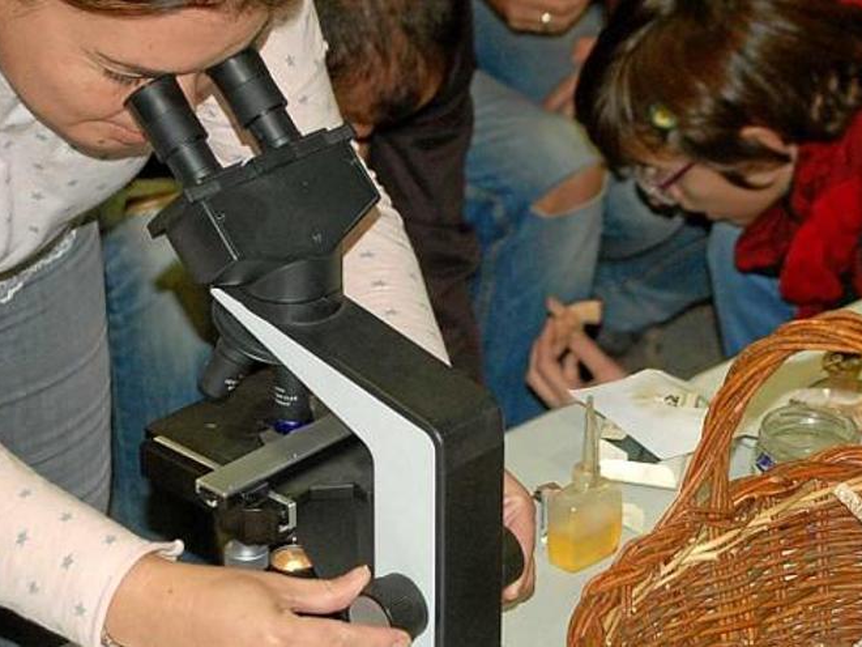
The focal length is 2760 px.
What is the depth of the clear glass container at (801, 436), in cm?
192.7
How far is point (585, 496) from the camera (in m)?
1.858
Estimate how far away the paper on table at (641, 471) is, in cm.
193.8
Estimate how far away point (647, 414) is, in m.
1.988
